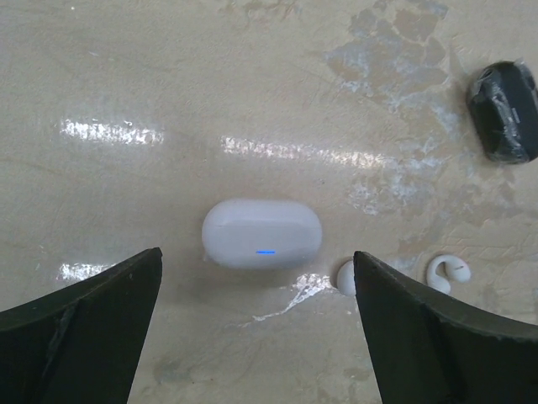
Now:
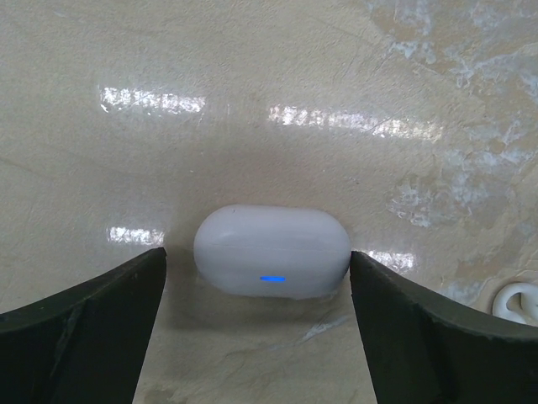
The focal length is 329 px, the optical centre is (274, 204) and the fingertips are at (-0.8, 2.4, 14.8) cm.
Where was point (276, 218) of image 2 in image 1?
[267, 207]
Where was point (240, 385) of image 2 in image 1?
[236, 352]
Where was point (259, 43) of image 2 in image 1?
[248, 79]
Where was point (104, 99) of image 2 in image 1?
[127, 119]
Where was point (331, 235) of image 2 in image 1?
[309, 221]
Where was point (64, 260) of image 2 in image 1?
[86, 250]
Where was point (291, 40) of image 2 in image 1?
[271, 78]
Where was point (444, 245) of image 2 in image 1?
[388, 228]
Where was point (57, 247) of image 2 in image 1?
[81, 239]
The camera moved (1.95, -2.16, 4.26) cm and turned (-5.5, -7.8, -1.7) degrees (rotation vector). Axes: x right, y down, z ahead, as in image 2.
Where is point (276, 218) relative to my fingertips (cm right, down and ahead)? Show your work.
In image 1: (267, 207)
Lens distortion: small
With the camera's turn undone = (267, 207) rotated by (5.5, 7.8, 1.7) degrees = (312, 176)
Shift in y = 176 - 218 = -42 px
Pixels from centre = 176 - 204 = -28 px
Depth = (focal length * move down - pixels from centre * move ahead) / shift = (329 * (-2.16) - (-28) * 4.26) / (-42) = (-710.64 - (-119.28)) / (-42) = -591.36 / (-42) = 14.1 cm
Right of the camera = (x - centre x) * depth / focal length = (276 - 274) * 14.1 / 329 = 0.1 cm
Down from the camera = (y - centre y) * depth / focal length = (218 - 204) * 14.1 / 329 = 0.6 cm
From the fingertips = (right, down, depth) - fingertips = (0.1, 0.6, 14.1) - (-0.8, 2.4, 14.8) = (0.9, -1.8, -0.7) cm
Between the fingers? maybe
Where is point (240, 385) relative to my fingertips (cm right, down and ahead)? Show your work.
In image 1: (236, 352)
Lens distortion: small
With the camera's turn undone = (236, 352) rotated by (5.5, 7.8, 1.7) degrees = (278, 314)
Shift in y = 314 - 385 = -71 px
Pixels from centre = 314 - 204 = 110 px
Depth = (focal length * move down - pixels from centre * move ahead) / shift = (329 * (-2.16) - 110 * 4.26) / (-71) = (-710.64 - 468.6) / (-71) = -1179.24 / (-71) = 16.6 cm
Right of the camera = (x - centre x) * depth / focal length = (240 - 274) * 16.6 / 329 = -1.7 cm
Down from the camera = (y - centre y) * depth / focal length = (385 - 204) * 16.6 / 329 = 9.1 cm
From the fingertips = (right, down, depth) - fingertips = (-1.7, 9.1, 16.6) - (-0.8, 2.4, 14.8) = (-0.9, 6.7, 1.8) cm
Between the fingers? no
